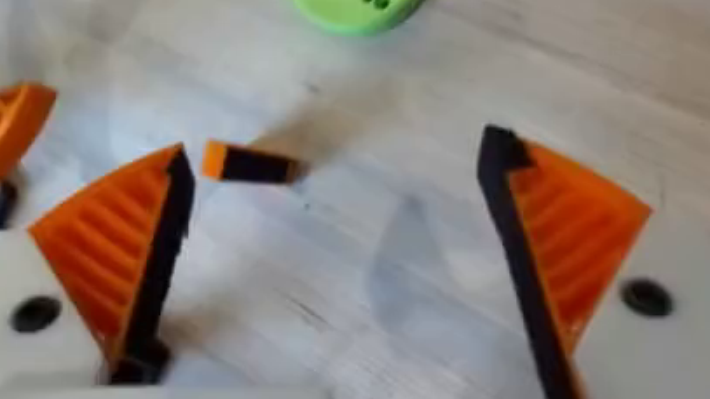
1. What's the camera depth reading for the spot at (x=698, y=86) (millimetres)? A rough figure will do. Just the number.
348
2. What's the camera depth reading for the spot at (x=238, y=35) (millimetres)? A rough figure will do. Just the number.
431
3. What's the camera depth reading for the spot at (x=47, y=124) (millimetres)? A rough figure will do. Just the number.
470
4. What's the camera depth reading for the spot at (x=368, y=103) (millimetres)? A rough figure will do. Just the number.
401
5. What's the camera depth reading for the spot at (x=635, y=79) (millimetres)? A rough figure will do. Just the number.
358
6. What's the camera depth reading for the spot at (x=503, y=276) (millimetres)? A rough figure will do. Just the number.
369
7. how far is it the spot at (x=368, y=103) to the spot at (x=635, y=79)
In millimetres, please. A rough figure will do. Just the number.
153
